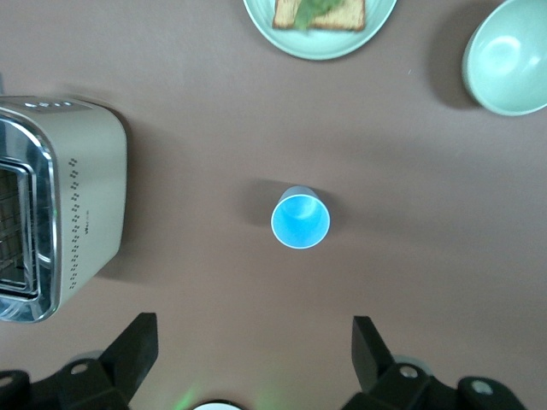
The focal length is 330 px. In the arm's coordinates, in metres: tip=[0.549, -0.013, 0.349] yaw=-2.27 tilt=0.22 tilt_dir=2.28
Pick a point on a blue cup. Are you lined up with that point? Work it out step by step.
Blue cup: at (301, 218)
Spot straight below the gripper: (277, 180)
Error right in the image ≈ 0.037 m
Error up in the image ≈ -0.061 m
Image right, in the arm's axes = (cos(yaw), sin(yaw)) = (cos(-2.27), sin(-2.27)) = (-0.644, -0.765)
Image up, in the arm's axes = (-sin(yaw), cos(yaw)) = (0.765, -0.644)
Move = error right × image right + error up × image up = 0.037 × (-0.644, -0.765) + (-0.061) × (0.765, -0.644) = (-0.070, 0.011) m
Goal = tip + move = (0.549, -0.013) + (-0.070, 0.011) = (0.479, -0.002) m
Length of the move = √((-0.070)² + 0.011²) = 0.071 m
Lined up (within 0.02 m)? 0.071 ≥ 0.02, so no
